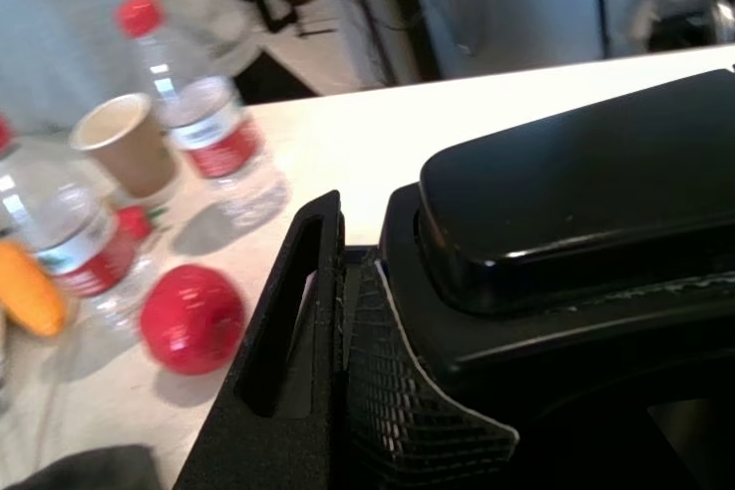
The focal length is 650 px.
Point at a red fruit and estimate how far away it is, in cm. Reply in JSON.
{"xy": [192, 310], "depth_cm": 45.2}
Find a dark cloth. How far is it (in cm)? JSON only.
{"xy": [267, 84], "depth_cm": 84.3}
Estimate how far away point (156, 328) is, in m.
0.45
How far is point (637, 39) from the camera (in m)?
1.64
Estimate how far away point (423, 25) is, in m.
1.52
